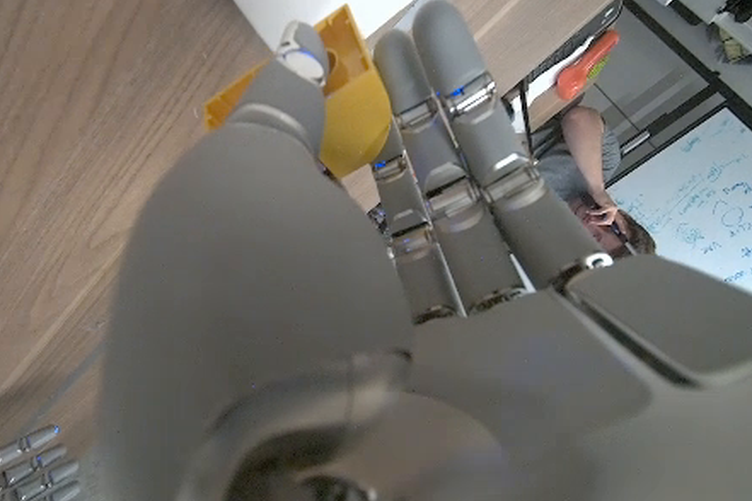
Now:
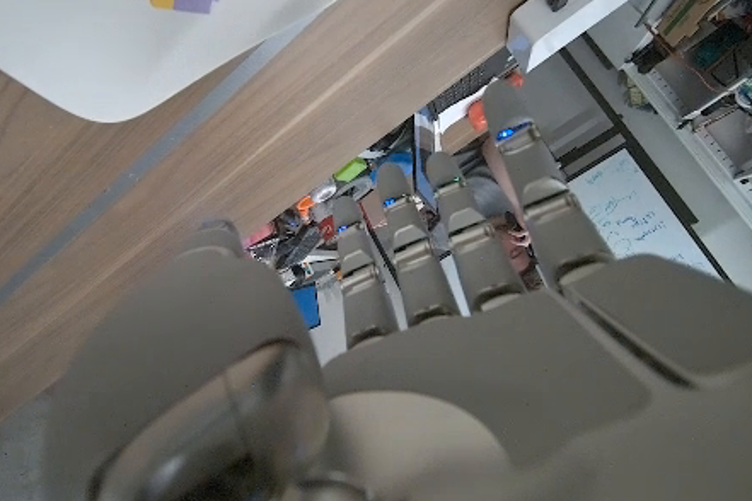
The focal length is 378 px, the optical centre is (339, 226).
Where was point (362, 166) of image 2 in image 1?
hidden
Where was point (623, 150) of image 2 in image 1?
[723, 110]
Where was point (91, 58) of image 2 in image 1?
[308, 6]
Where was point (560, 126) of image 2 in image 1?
[643, 93]
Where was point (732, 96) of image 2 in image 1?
out of view
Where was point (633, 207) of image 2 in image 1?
[743, 171]
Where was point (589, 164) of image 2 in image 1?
[682, 130]
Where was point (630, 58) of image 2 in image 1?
[723, 8]
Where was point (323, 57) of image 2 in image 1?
[472, 4]
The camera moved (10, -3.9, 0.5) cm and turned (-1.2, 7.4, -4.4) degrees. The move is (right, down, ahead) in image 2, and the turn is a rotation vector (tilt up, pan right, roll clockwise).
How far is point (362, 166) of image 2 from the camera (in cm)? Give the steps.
Match in image 1: hidden, so can't triangulate
Estimated depth: about 79.7 cm
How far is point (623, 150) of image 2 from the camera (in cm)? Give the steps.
Match in image 1: (723, 110)
Lens distortion: small, but non-square pixels can throw off triangulation
Estimated depth: about 174.0 cm
